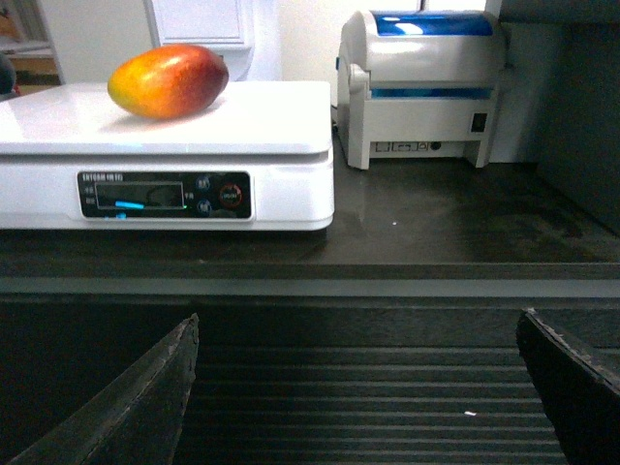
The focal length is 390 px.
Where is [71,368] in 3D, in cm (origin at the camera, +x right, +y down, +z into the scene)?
(-22.0, 11.3, 35.3)

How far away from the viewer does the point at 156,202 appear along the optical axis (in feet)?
0.98

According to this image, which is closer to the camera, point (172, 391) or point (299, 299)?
point (172, 391)

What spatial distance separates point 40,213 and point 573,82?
504 mm

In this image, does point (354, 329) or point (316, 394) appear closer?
point (354, 329)

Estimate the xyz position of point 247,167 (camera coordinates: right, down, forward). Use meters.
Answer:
(-0.052, -0.056, 0.294)

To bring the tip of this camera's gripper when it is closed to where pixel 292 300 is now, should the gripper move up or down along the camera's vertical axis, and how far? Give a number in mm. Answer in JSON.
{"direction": "down", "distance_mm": 26}

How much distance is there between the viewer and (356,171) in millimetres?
485

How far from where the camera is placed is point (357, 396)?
0.37 m

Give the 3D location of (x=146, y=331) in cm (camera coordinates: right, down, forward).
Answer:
(-14.5, 7.7, 33.7)

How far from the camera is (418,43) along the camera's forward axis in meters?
0.42

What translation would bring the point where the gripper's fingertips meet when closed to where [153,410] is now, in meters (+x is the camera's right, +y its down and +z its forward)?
(-0.042, 0.011, -0.022)

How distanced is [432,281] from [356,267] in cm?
6.3

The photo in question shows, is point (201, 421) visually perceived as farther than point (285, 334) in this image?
Yes

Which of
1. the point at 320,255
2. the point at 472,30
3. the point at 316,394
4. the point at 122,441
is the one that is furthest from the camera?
the point at 472,30

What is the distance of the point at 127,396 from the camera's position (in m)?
0.07

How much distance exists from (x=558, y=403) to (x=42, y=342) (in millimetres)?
391

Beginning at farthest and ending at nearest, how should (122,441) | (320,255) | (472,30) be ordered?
(472,30), (320,255), (122,441)

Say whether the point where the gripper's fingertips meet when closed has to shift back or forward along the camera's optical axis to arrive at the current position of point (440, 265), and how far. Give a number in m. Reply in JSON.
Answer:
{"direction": "forward", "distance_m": 0.208}

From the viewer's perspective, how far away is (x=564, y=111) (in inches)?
16.24

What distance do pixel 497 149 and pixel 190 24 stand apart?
1.437 ft

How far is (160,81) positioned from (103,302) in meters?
0.18

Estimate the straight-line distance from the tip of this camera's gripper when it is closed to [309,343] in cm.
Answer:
25.2

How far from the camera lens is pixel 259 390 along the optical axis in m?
0.37

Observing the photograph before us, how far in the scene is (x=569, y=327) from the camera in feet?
1.10

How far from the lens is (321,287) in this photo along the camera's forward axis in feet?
1.04
